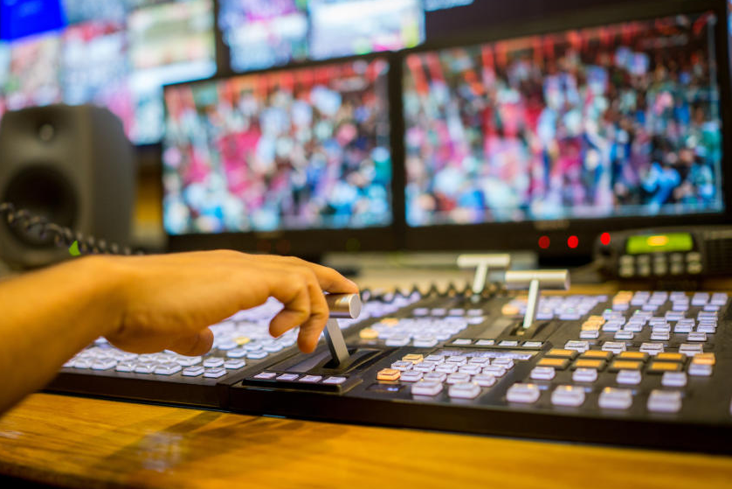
> closer to camera: the large monitor screen located at (566, 126) or the computer monitor located at (280, 160)?
large monitor screen
